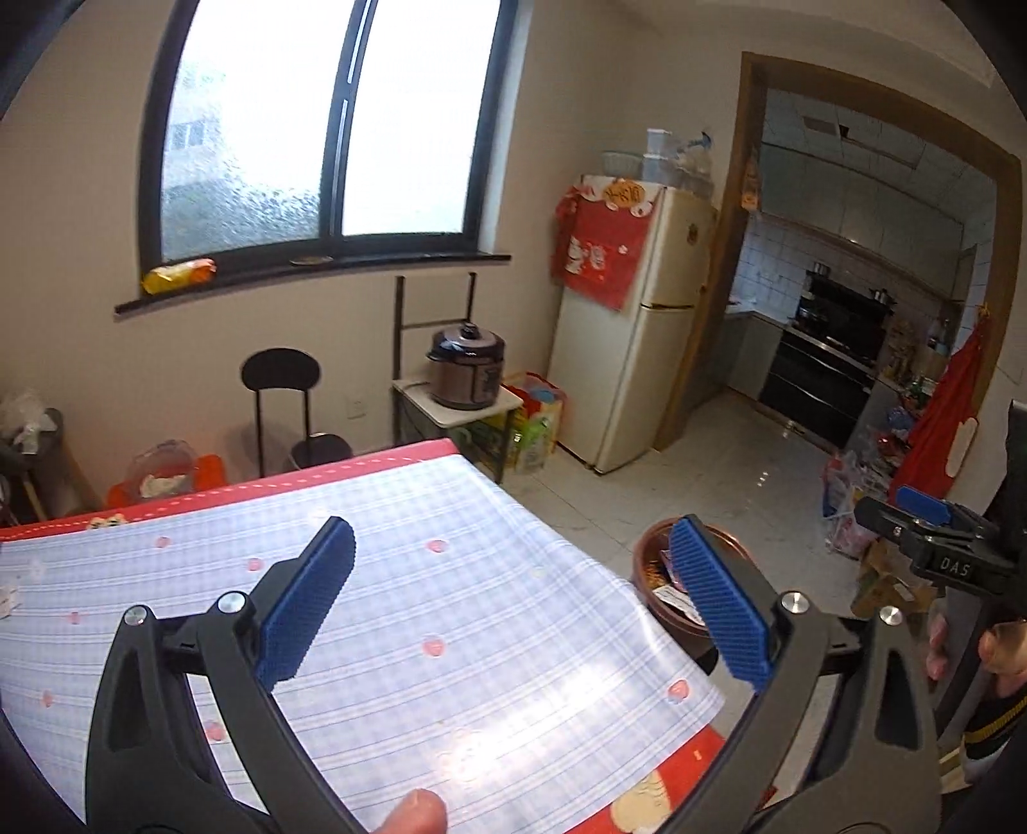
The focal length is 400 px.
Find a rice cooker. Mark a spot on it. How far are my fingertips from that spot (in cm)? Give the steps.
Where the fingertips would meet: at (513, 514), depth ≈ 13.1 cm
Rice cooker: at (465, 354), depth ≈ 130.4 cm
Forward = object depth − fingertip depth = 130.4 − 13.1 = 117.3 cm
Right of the fingertips ≈ -16.1 cm
Down from the fingertips ≈ -22.6 cm
Straight-line distance = √(forward² + right² + down²) = √(117.3² + (-16.1)² + (-22.6)²) = 120.5 cm
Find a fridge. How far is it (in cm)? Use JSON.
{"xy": [615, 363], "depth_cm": 166.1}
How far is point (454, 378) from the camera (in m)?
1.346
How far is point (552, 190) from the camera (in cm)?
161.9
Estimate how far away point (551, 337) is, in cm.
209.3
